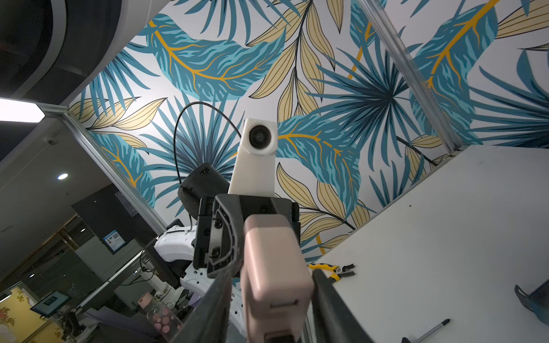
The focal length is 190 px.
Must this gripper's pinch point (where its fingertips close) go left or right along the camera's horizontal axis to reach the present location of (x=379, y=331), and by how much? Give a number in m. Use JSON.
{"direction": "right", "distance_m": 0.225}

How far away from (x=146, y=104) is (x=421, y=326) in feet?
2.946

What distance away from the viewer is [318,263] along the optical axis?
0.667 metres

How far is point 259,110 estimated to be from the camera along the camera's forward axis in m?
0.670

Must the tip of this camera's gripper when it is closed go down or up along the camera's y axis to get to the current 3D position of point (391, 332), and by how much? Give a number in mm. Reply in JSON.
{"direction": "down", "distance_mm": 251}

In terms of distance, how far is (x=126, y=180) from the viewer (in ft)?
2.270

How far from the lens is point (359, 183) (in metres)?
0.723

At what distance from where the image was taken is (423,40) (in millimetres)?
568

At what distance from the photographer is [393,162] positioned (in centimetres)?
71.5

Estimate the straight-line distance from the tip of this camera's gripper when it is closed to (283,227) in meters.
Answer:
0.024

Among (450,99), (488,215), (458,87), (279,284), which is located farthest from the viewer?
(450,99)

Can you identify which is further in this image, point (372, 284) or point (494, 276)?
point (372, 284)

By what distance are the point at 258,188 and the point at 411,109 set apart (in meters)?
0.746

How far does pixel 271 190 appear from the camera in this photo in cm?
20.4

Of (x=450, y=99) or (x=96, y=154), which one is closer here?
(x=450, y=99)

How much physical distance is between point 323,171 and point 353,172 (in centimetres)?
11.3

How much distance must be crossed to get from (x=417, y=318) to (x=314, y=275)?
1.461 feet

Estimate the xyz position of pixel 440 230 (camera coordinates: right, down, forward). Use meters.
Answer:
(0.420, 0.142, 0.473)

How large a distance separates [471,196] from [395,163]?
0.247 metres

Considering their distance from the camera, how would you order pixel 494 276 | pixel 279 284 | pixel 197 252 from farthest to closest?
pixel 494 276, pixel 197 252, pixel 279 284

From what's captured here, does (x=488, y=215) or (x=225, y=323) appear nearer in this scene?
(x=225, y=323)

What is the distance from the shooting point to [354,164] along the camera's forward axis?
2.332 feet

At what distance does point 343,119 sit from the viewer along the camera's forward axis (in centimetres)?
68.5

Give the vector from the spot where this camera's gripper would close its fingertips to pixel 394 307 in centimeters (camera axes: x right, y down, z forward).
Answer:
(26.5, 22.6, 31.5)

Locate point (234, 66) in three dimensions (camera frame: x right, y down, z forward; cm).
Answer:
(-11.8, -31.8, 64.5)

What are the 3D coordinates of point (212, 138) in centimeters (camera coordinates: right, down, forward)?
(-20.2, -10.0, 68.1)

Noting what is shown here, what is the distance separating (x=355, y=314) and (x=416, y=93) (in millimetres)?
679
